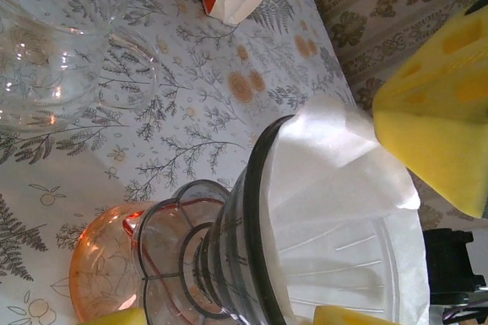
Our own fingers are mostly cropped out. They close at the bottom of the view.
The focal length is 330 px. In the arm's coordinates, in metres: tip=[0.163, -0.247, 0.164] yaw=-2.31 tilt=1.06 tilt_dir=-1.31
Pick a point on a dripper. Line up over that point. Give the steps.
Dripper: at (234, 239)
Where the gripper would land: (230, 321)
Error right in the image ≈ 0.000 m
Error up in the image ≈ 0.023 m
Image right, in the arm's axes = (cos(yaw), sin(yaw)) = (cos(-2.31), sin(-2.31)) = (-0.674, -0.739)
Image up, in the arm's axes = (-sin(yaw), cos(yaw)) = (0.739, -0.674)
Move = error right * image right + error up * image up = 0.000 * (-0.674, -0.739) + 0.023 * (0.739, -0.674) = (0.017, -0.016) m
New position = tip + move = (0.163, -0.247) + (0.017, -0.016) = (0.180, -0.263) m
Length of the move = sqrt(0.017^2 + (-0.016)^2) = 0.023 m
Lined up to begin with (within 0.02 m)? 0.023 >= 0.02, so no
